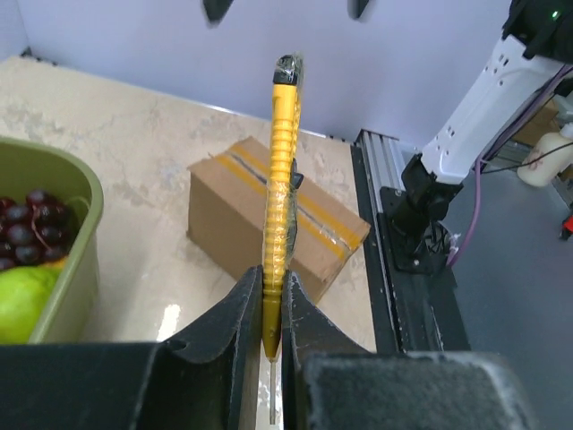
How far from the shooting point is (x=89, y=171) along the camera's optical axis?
32.7 cm

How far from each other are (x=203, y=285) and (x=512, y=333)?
0.494 meters

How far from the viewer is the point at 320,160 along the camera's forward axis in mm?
726

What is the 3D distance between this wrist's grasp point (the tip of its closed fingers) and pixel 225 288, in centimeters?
34.6

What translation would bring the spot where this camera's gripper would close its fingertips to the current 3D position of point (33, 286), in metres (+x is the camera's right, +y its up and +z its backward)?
(-0.201, -0.031, -0.131)

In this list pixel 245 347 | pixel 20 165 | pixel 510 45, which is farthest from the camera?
pixel 510 45

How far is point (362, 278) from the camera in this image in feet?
1.821

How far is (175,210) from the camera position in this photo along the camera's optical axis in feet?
1.758

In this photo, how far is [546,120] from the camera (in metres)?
1.000

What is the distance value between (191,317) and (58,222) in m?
0.185

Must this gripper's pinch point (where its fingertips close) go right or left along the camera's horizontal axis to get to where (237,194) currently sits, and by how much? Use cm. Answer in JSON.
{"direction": "left", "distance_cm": 5.4}

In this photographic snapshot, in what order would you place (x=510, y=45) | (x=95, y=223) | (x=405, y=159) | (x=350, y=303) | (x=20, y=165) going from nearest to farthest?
(x=95, y=223)
(x=20, y=165)
(x=510, y=45)
(x=350, y=303)
(x=405, y=159)

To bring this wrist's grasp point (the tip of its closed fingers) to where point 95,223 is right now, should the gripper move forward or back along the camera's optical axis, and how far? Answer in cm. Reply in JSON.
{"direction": "forward", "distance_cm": 14.7}

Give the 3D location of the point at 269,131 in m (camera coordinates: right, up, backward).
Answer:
(-0.048, 0.184, -0.744)

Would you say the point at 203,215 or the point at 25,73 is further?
the point at 25,73

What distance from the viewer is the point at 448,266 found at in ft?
2.013

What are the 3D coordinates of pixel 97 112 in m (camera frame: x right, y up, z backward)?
(-0.355, 0.192, -0.629)

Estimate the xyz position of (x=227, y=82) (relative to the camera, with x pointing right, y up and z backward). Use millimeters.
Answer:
(-141, 295, -759)

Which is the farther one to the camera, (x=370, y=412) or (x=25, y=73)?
(x=25, y=73)

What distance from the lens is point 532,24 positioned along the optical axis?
0.379m

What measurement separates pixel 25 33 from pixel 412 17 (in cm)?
76.6

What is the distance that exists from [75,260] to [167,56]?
1.943 feet

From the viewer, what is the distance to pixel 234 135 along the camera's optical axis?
2.285 feet

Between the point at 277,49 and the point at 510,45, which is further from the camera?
the point at 277,49

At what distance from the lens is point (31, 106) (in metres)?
0.595

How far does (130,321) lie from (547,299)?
2.290 feet

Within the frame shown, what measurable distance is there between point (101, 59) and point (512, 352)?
944mm
